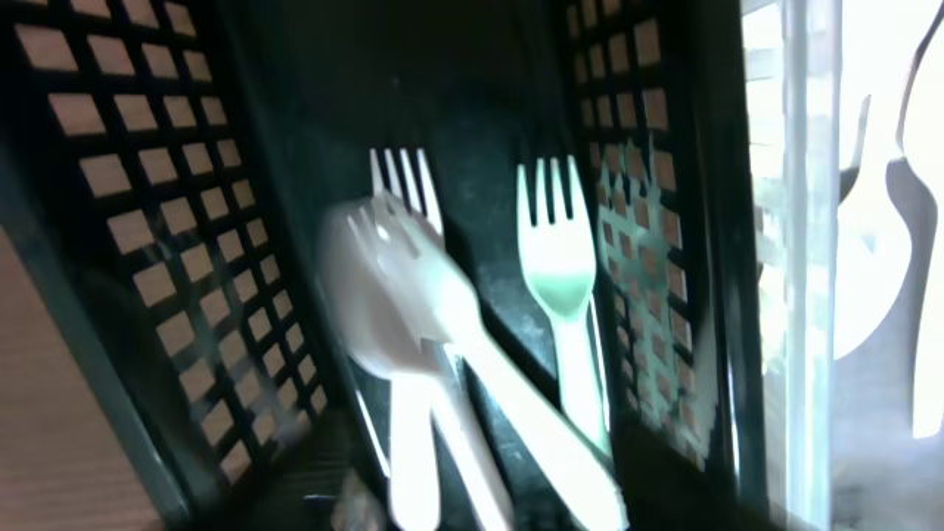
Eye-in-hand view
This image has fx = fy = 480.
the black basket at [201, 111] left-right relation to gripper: left
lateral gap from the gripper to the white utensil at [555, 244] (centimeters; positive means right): 2.8
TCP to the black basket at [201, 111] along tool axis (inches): 2.3
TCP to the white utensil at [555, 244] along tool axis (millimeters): 82
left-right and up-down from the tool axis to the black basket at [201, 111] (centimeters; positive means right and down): (-7.1, -5.4)
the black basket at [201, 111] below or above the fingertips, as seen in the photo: above
